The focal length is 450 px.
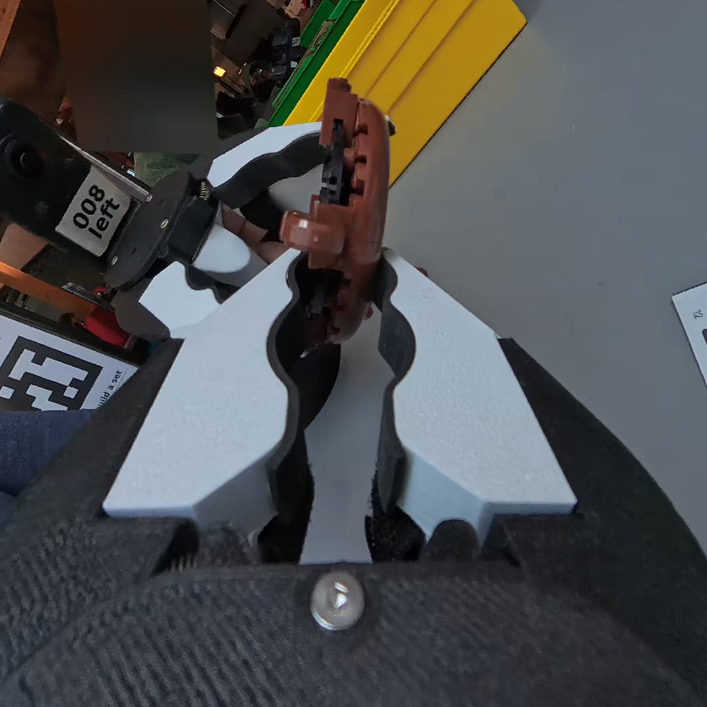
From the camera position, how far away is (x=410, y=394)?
0.083 m

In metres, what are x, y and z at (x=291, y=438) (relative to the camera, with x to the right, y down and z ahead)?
(-0.010, 0.013, 0.076)

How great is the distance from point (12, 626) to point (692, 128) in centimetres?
26.3

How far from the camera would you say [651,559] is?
0.063 metres

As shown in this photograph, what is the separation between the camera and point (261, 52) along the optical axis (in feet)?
14.377

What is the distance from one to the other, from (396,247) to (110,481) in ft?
1.082

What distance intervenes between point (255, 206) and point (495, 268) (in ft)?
0.460

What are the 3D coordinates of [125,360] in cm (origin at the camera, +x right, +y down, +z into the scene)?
(-45.7, 0.4, 90.5)

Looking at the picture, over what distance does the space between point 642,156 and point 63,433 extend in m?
0.490

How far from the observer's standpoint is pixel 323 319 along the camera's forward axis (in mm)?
135

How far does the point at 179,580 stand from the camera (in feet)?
0.185

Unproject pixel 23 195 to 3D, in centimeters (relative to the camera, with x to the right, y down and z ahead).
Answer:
(-14.9, -7.2, 19.2)

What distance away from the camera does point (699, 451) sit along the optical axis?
14.7 centimetres

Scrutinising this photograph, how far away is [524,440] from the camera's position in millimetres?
76

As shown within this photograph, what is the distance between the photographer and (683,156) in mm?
186

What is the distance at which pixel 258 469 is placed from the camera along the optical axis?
2.84 inches
